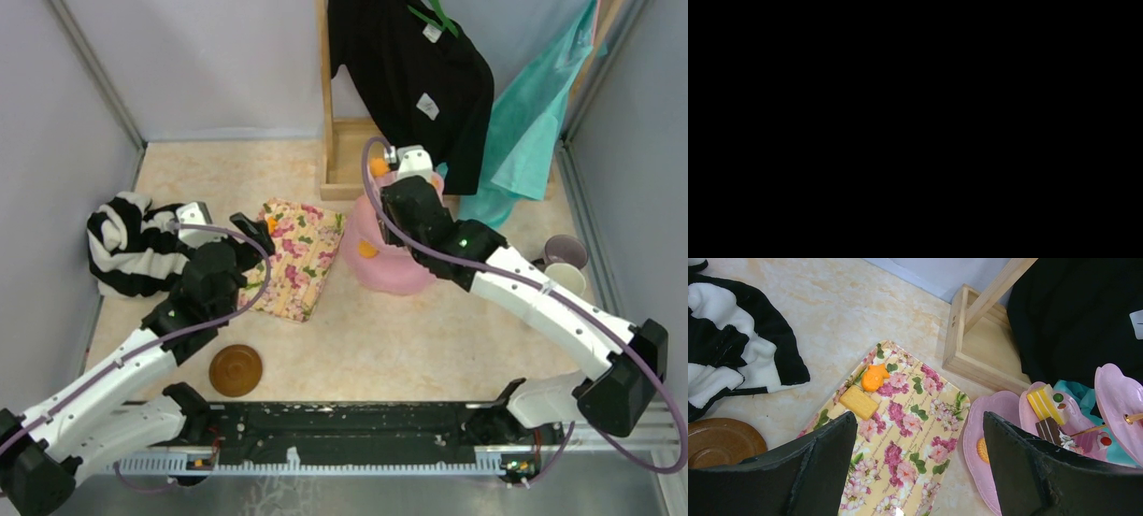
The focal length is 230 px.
Query: What distance separates the striped yellow cake at (1044,405) from the surface at (896,433)?
A. 24.1 centimetres B. 85.4 centimetres C. 45.4 centimetres
Result: A
Query: Distance of the yellow biscuit at (859,402) relative to the orange fish pastry at (873,378)?
A. 2.4 centimetres B. 4.8 centimetres
Result: B
Query: What's the camera's distance to the yellow biscuit at (859,402)?
A. 36.6 centimetres B. 59.8 centimetres
Result: A
Query: Under 20 centimetres from the camera, the surface at (809,351)?
A. No B. Yes
Result: A
